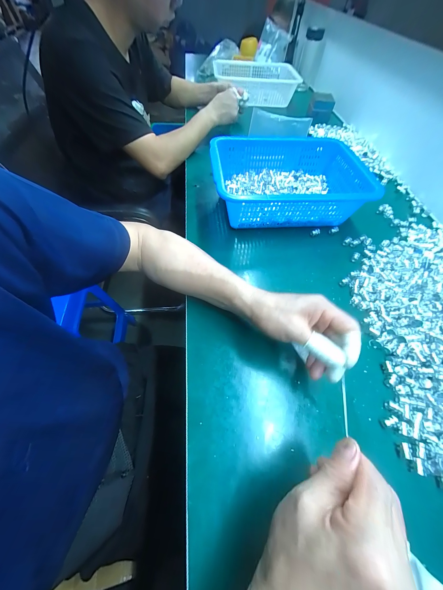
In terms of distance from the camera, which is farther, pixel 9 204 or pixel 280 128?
pixel 280 128

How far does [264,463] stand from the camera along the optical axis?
252mm

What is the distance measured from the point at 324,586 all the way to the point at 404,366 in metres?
0.27

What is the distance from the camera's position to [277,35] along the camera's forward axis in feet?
3.16

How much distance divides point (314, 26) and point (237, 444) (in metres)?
1.37

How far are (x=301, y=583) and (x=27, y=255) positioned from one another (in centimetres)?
32.5

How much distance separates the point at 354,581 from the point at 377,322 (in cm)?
30.2

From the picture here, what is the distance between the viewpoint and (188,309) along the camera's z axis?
0.35 m

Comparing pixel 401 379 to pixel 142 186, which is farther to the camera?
pixel 142 186

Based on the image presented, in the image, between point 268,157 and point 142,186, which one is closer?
point 268,157

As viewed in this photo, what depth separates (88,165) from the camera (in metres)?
0.69

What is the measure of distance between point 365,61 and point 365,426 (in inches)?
47.16

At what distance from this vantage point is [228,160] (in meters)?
0.53

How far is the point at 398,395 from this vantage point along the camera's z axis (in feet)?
0.96

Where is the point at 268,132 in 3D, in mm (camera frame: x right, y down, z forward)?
(101, -354, 483)

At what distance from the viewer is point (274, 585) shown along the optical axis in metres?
0.15

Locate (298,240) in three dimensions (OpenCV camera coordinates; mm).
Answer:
(156, -110, 451)

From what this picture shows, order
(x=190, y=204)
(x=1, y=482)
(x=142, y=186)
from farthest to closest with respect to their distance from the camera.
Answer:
(x=142, y=186) → (x=190, y=204) → (x=1, y=482)

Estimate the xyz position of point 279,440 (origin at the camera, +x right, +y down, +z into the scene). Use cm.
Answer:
(6.9, 17.3, 26.5)

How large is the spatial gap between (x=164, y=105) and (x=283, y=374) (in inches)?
39.18

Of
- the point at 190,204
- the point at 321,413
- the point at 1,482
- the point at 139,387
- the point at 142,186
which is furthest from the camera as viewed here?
the point at 142,186

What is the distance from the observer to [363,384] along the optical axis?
30.5 centimetres

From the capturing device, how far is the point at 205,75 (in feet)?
3.34
